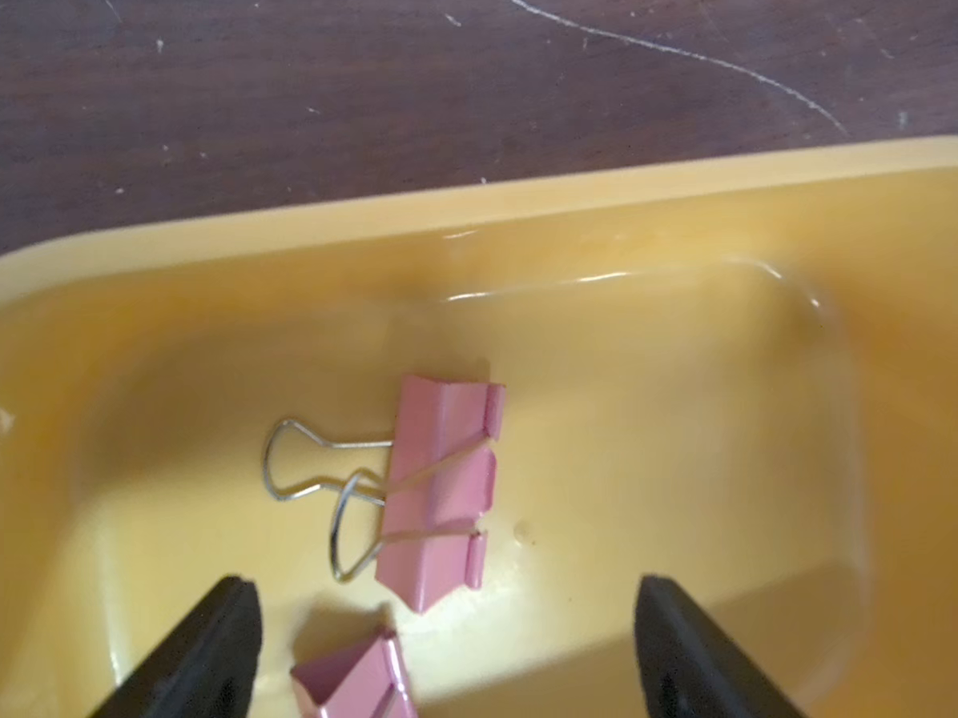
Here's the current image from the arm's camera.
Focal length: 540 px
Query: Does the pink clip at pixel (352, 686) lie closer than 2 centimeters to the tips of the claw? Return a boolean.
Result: false
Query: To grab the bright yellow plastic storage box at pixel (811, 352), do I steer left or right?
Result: right
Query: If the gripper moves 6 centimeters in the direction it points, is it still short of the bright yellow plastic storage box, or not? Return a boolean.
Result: true
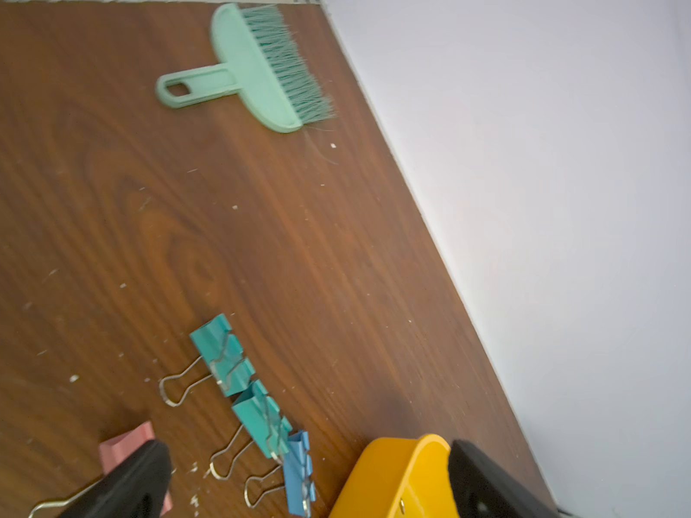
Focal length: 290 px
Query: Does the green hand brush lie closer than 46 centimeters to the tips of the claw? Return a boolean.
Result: true
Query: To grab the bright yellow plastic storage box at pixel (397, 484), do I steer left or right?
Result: right
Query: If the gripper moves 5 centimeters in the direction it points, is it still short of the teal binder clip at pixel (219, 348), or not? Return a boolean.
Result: true
